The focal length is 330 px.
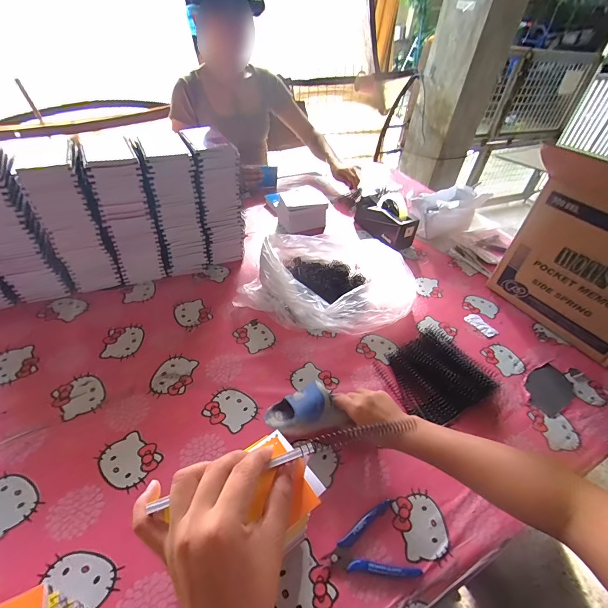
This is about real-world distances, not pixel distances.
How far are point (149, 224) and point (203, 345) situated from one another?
11.40 inches

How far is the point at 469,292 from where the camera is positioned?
0.857m

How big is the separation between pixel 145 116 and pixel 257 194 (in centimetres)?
77.6

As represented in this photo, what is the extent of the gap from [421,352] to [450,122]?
2.040 metres

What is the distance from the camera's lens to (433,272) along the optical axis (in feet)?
2.984

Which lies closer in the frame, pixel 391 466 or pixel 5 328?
pixel 391 466

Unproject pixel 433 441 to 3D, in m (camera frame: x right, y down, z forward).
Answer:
(0.167, 0.177, 0.422)

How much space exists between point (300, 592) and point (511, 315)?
2.387ft

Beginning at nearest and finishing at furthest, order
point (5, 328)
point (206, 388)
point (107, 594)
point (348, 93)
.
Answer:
point (107, 594) → point (206, 388) → point (5, 328) → point (348, 93)

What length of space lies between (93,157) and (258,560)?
67.1 cm

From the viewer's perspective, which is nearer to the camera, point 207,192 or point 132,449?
point 132,449

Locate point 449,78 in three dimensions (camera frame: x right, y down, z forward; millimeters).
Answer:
(892, -1376, 2004)

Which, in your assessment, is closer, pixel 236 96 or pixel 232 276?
pixel 232 276

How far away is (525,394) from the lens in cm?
63.2

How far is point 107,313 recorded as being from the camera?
0.704 m

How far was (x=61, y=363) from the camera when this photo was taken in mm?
609

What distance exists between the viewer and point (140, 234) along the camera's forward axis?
0.706m

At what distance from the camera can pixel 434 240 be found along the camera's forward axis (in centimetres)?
103.8

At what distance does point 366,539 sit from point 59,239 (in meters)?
0.757

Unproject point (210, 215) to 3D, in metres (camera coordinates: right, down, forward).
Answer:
(-0.219, -0.208, 0.769)

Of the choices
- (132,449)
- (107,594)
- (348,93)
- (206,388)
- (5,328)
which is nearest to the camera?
(107,594)

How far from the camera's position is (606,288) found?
649 millimetres

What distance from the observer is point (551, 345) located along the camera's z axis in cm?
73.2
